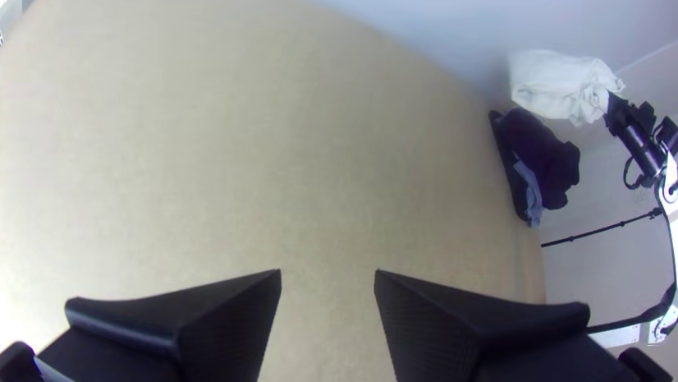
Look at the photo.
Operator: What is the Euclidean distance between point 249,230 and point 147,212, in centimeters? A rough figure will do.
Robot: They're about 9 cm apart.
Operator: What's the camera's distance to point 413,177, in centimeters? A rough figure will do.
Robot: 40 cm or so.
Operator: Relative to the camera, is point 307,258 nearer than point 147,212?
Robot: Nope.
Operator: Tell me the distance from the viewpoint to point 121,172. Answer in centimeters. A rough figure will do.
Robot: Around 19 cm.
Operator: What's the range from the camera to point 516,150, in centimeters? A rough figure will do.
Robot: Point 516,150 sits about 61 cm away.
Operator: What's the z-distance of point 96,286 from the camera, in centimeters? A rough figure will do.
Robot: Maybe 15 cm.
